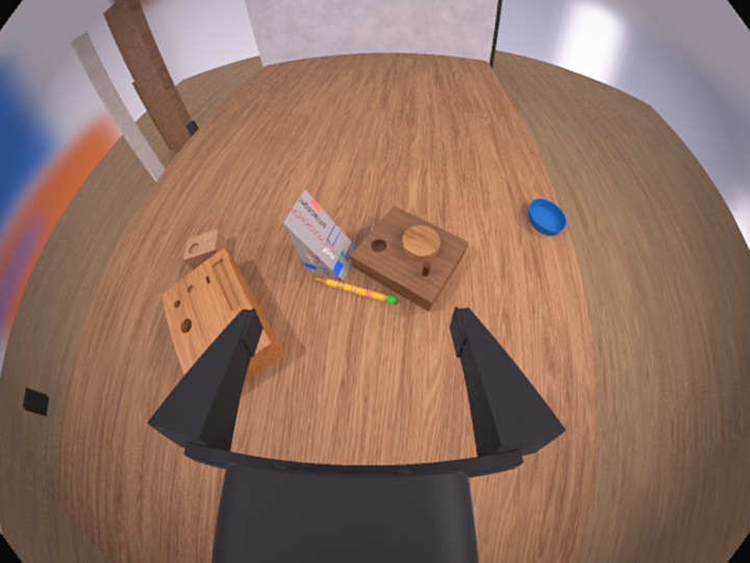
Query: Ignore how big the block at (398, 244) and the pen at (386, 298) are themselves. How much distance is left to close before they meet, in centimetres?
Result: 0.9
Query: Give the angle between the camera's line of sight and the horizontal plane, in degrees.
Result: 62
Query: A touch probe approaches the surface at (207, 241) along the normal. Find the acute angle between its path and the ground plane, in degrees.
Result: 90
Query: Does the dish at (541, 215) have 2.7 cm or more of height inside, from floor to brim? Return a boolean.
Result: False
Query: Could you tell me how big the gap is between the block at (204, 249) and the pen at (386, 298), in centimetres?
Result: 16.9
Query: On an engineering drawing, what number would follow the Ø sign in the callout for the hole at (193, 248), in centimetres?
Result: 2.2
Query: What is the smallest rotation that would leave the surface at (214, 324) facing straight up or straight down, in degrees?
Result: 0
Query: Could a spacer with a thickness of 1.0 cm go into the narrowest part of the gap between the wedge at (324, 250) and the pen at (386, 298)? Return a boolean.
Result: False
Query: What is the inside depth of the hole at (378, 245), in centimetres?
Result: 1.2
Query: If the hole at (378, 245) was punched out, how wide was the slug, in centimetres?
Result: 2.1
